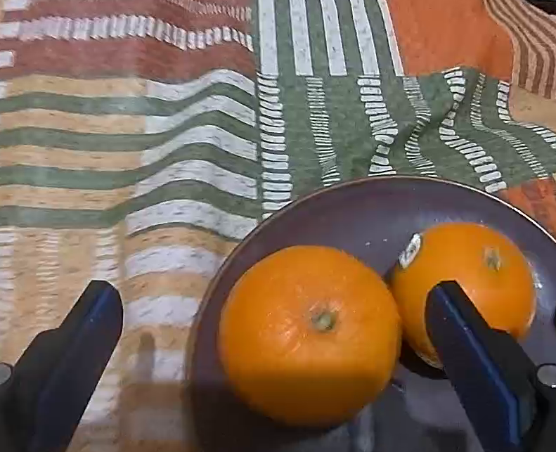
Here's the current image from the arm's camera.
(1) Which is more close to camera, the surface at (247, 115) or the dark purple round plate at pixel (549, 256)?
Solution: the dark purple round plate at pixel (549, 256)
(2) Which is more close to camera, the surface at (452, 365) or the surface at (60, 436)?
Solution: the surface at (60, 436)
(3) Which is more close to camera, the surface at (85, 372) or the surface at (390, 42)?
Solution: the surface at (85, 372)
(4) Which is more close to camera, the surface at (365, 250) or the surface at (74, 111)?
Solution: the surface at (365, 250)
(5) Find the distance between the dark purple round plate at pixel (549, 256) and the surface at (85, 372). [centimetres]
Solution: 20.9 centimetres
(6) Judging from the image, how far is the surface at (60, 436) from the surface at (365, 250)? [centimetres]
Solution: 15.4 centimetres
